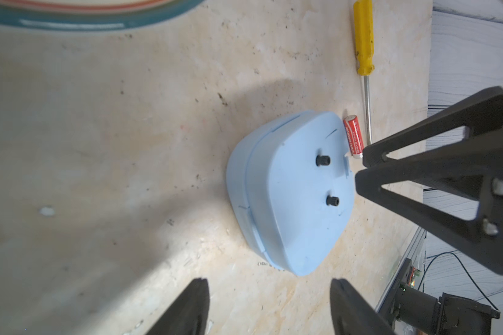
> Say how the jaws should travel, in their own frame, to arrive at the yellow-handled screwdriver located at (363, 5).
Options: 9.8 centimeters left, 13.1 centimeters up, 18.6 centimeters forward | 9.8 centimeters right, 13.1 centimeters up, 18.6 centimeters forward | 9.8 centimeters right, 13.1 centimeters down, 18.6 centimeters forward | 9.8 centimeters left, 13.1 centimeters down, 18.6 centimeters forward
9.8 centimeters right, 13.1 centimeters up, 18.6 centimeters forward
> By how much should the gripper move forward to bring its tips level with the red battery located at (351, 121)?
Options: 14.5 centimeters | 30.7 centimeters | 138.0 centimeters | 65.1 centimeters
14.5 centimeters
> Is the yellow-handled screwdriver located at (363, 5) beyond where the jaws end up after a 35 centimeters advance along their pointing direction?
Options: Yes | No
No
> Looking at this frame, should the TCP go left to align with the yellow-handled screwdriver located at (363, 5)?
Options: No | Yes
No
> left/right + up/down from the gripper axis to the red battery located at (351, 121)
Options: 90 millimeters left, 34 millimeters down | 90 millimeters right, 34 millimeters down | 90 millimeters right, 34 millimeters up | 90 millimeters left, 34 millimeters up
90 millimeters right, 34 millimeters up
